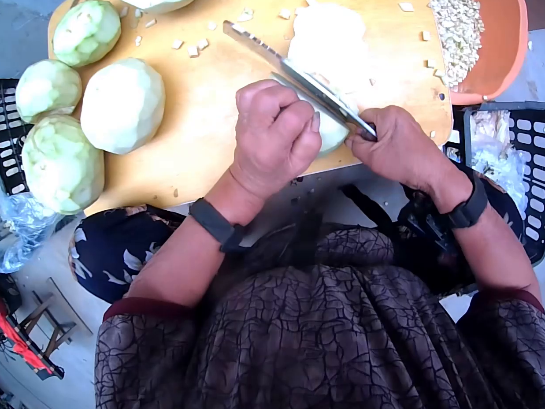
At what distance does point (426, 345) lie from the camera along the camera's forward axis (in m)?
0.170

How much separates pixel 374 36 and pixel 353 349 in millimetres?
360

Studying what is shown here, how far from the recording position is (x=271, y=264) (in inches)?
13.35

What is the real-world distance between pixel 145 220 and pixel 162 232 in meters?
0.026

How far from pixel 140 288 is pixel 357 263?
27.0 centimetres

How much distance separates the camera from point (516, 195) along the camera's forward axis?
1.654 feet

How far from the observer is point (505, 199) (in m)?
0.266

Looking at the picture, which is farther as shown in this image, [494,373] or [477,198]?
[477,198]

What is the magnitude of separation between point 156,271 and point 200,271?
4.6cm

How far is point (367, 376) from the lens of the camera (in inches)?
6.16

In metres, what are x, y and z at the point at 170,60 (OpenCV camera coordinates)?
(-0.137, -0.185, 0.300)

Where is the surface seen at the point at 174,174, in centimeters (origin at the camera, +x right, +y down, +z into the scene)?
(-13.4, -4.1, 35.2)

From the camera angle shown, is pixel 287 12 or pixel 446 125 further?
pixel 446 125

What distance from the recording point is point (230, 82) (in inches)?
12.32

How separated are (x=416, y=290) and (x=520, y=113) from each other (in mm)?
676

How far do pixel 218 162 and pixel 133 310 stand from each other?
214 mm

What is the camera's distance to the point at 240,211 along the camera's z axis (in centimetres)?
28.0

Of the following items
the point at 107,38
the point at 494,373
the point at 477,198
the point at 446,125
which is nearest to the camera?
the point at 494,373

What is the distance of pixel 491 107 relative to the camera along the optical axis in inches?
14.34

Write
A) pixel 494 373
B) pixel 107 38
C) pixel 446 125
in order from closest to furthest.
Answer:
pixel 494 373 < pixel 107 38 < pixel 446 125

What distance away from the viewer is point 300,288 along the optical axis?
25.5 centimetres

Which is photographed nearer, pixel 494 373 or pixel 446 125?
pixel 494 373

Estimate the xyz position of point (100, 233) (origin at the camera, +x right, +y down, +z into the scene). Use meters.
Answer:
(-0.192, 0.032, 0.257)
